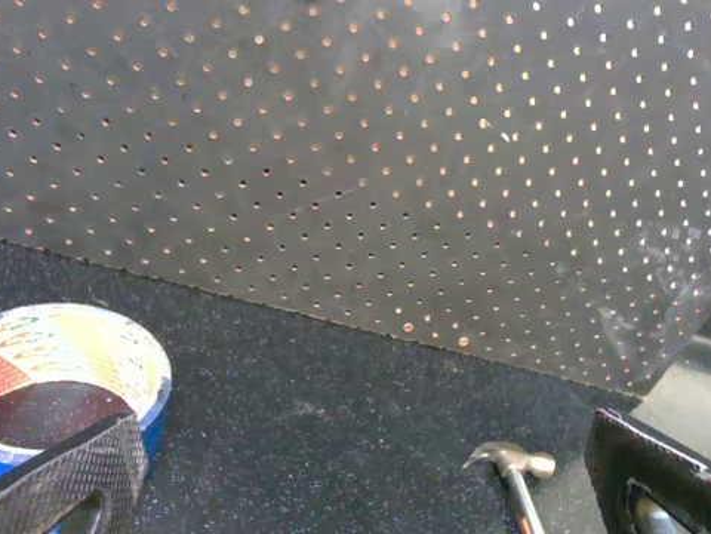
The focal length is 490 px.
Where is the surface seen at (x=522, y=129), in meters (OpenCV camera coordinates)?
(0.113, -0.093, 0.325)

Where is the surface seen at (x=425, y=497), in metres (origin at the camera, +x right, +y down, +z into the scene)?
(0.041, 0.134, 0.279)

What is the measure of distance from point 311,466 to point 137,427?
0.629 ft

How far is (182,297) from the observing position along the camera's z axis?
35.0cm

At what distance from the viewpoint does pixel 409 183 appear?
0.337 metres

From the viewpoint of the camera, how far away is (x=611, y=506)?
89 millimetres

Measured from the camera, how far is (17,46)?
0.925ft

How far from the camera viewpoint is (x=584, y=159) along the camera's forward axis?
338 mm

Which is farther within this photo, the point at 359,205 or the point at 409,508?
the point at 359,205

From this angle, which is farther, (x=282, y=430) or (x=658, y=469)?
(x=282, y=430)

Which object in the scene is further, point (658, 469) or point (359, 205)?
point (359, 205)

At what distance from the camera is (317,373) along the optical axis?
0.333 m

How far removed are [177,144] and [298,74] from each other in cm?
9.0

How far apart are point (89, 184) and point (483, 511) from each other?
0.323m

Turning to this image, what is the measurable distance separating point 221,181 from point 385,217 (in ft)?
0.378

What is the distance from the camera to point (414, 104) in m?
0.312

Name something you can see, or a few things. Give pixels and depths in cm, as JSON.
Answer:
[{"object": "tape roll", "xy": [43, 389], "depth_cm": 25.2}, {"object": "hammer", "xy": [510, 467], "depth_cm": 30.2}]

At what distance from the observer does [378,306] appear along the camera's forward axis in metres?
0.381
